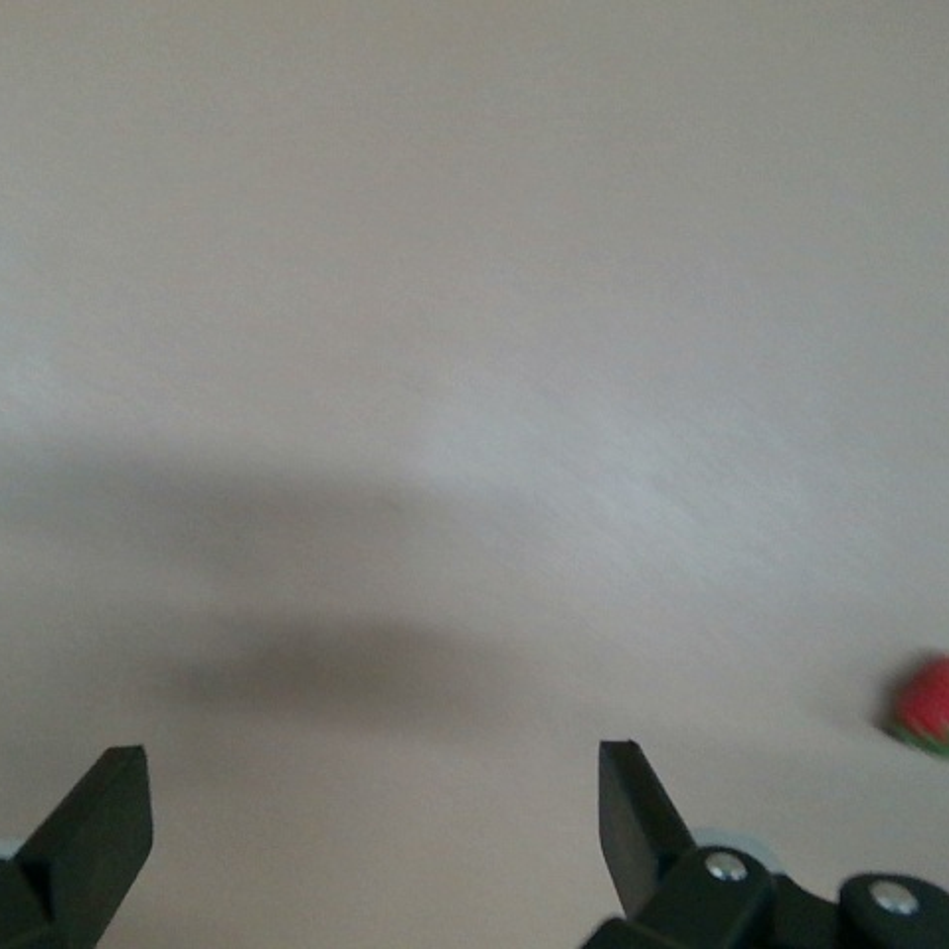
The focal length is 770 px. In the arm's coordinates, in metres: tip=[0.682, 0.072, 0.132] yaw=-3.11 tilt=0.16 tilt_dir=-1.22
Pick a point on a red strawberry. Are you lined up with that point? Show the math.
Red strawberry: pixel (946, 712)
Spot straight below the gripper: (413, 645)
Offset right in the picture ≈ 0.193 m
Offset up in the picture ≈ -0.024 m
Picture right, in the arm's axes = (cos(yaw), sin(yaw)) = (cos(-3.11), sin(-3.11)) = (-1.000, -0.032)
Picture up, in the arm's axes = (-sin(yaw), cos(yaw)) = (0.032, -1.000)
Move = offset right × picture right + offset up × picture up = 0.193 × (-1.000, -0.032) + (-0.024) × (0.032, -1.000) = (-0.194, 0.018) m
Target = tip + move = (0.682, 0.072) + (-0.194, 0.018) = (0.488, 0.090) m
Distance to move = √((-0.194)² + 0.018²) = 0.195 m
Lined up (within 0.02 m)? 0.195 ≥ 0.02, so no
